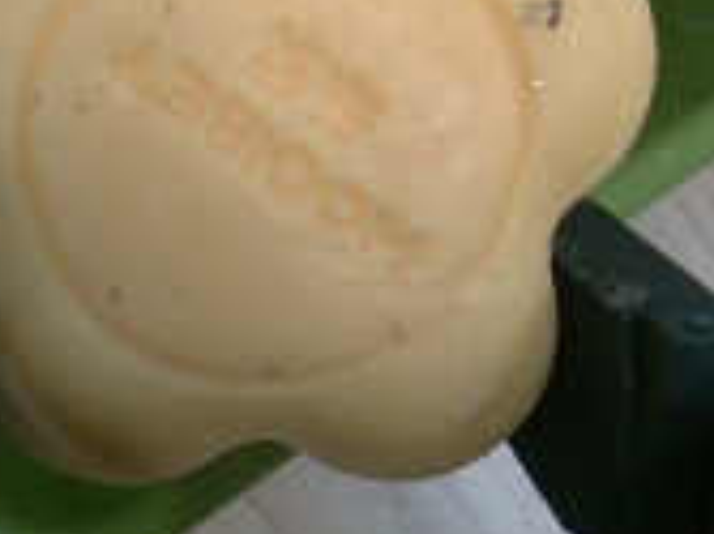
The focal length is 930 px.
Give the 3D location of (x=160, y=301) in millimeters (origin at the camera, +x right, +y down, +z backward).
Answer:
(-15, 3, -69)

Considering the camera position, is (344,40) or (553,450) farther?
(553,450)

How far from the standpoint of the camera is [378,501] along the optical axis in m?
0.154

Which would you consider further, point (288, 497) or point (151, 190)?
point (288, 497)

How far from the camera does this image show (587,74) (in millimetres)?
78

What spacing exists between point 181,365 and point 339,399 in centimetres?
1.2

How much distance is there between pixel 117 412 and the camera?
71 millimetres

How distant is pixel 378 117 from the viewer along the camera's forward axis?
69mm

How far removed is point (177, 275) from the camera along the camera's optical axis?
0.068 meters

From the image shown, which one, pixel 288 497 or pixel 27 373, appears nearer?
pixel 27 373

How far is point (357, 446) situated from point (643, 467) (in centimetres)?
2.2

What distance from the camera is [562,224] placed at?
0.090 metres

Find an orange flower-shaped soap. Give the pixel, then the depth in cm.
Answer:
(267, 100), 6.6 cm

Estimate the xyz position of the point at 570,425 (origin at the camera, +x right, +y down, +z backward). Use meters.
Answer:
(0.018, 0.013, -0.085)

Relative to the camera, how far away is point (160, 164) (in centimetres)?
6.7

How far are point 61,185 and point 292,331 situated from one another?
0.067ft

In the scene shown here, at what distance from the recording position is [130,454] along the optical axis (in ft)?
0.241
